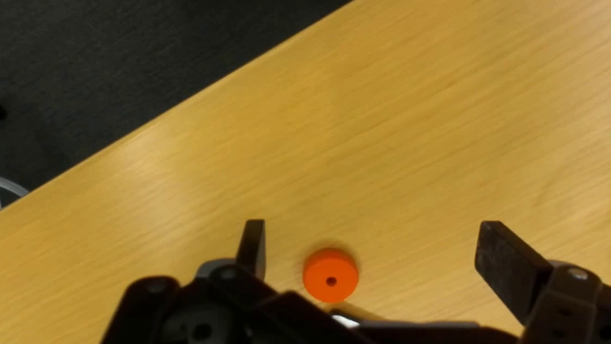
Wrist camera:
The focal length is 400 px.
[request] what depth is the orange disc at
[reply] 10.2 inches
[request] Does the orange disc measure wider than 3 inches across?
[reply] no
